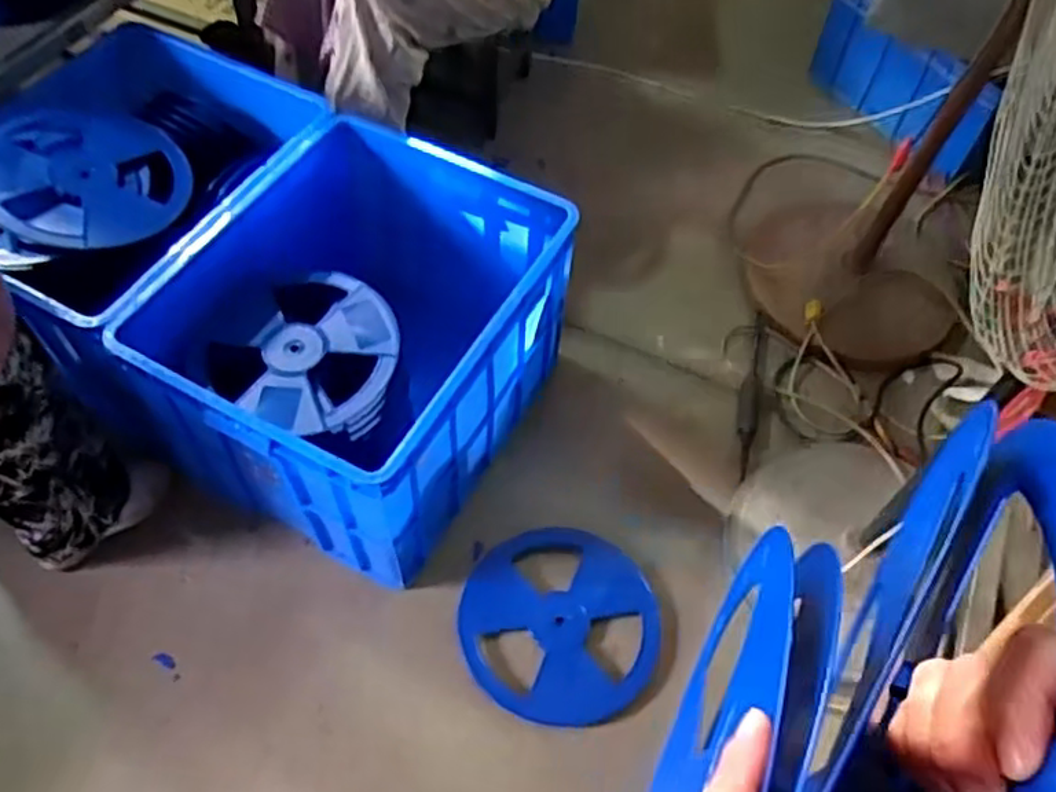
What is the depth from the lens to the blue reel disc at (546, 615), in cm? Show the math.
Edges: (456, 626), (661, 626)
Physical span across the view ≈ 33.3 cm
Apparent span = 661 - 456 = 205 px
Focal length ≈ 850 px
Distance from the camera = focal length * physical span / apparent span = 850 * 33.3 / 205 = 138.1 cm
